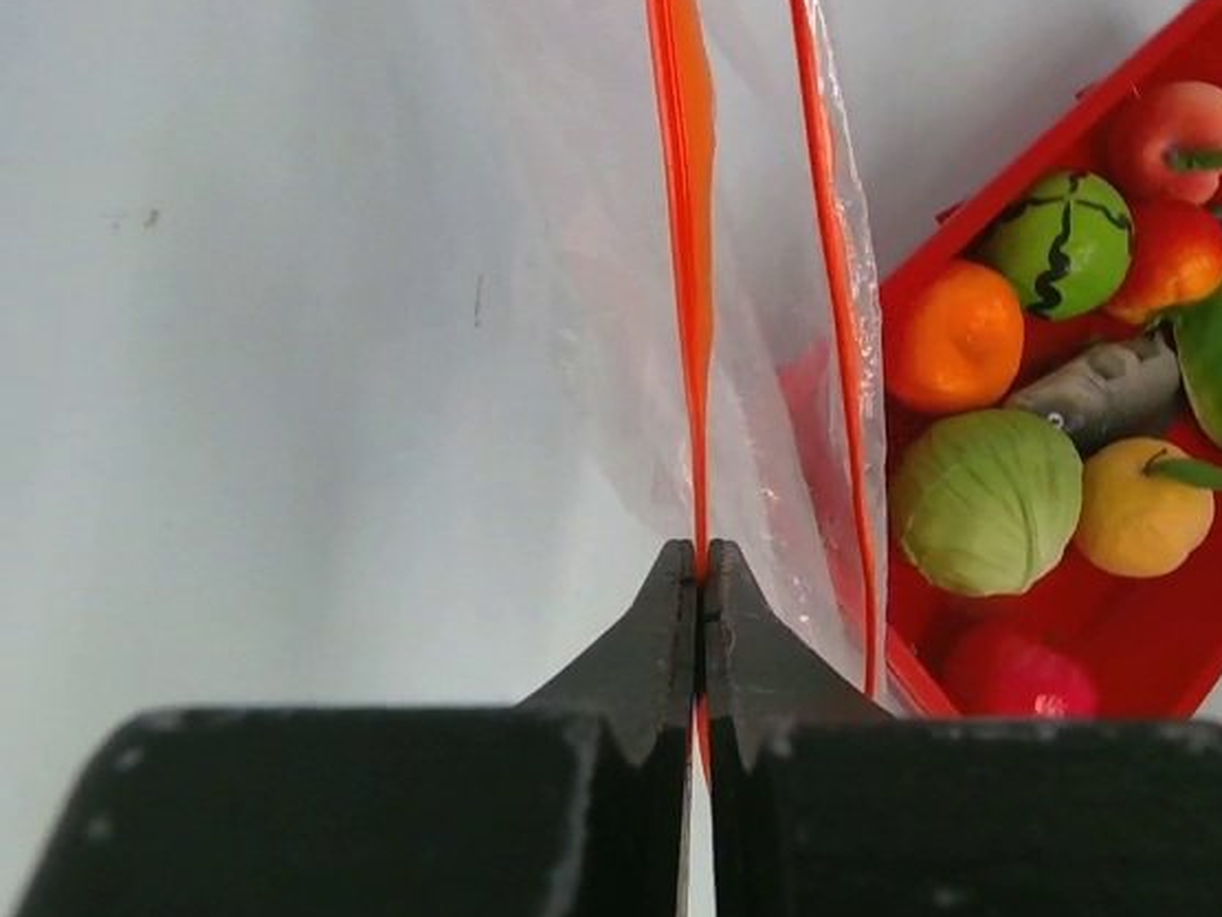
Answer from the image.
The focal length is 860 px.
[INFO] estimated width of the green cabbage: 92 millimetres
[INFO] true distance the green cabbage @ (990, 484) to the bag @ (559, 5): 320 millimetres
